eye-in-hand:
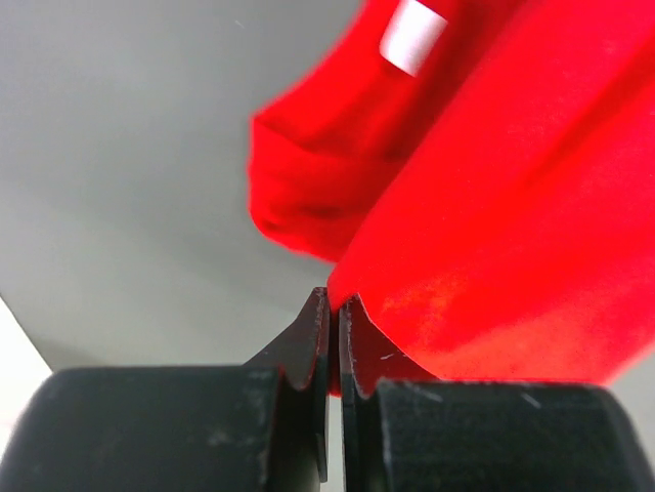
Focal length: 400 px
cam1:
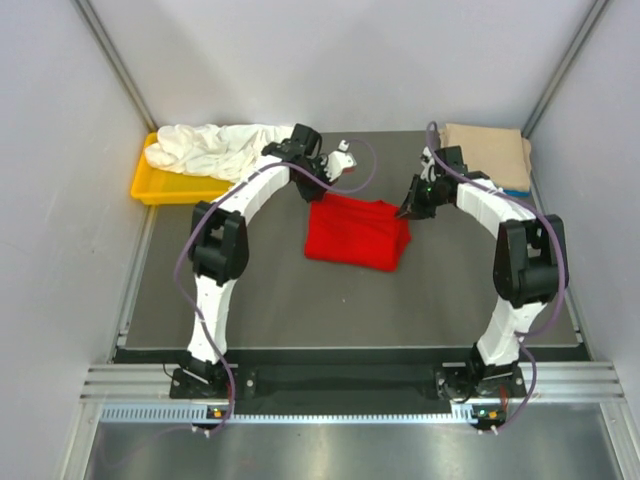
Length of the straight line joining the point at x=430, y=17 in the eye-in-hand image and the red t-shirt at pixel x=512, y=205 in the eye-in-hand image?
9.5 cm
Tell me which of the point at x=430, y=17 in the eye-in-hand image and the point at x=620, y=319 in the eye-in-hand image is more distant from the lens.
The point at x=620, y=319 in the eye-in-hand image
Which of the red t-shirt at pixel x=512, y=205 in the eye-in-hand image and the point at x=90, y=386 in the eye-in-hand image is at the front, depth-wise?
The point at x=90, y=386 in the eye-in-hand image
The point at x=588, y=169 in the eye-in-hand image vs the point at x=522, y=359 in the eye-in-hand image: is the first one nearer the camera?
Yes
